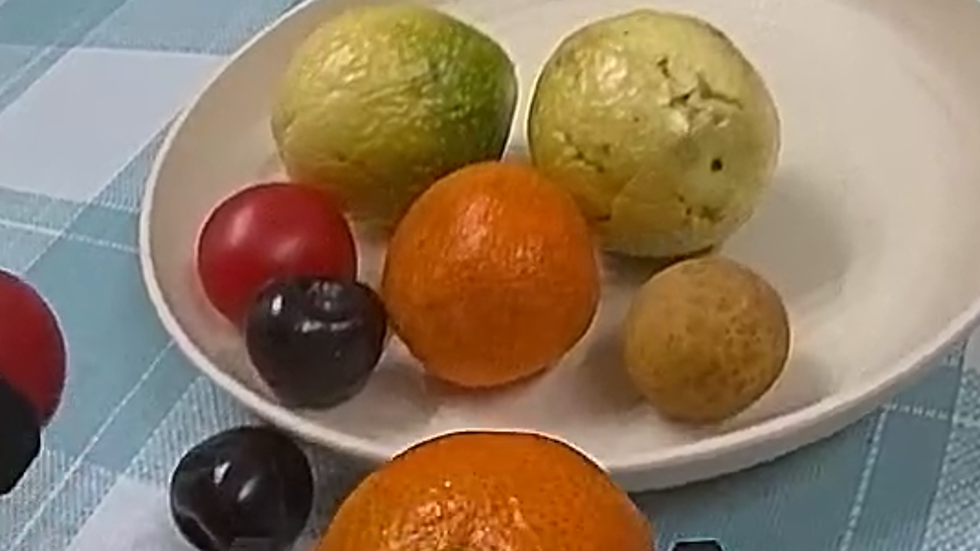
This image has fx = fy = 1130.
With the camera held level facing south, which way from centre lies the dark plum, west or east?
Answer:
East
Right or left: which direction should I push the cream plate at (957,118) to close its gap with the photo's centre line?
Answer:
Left
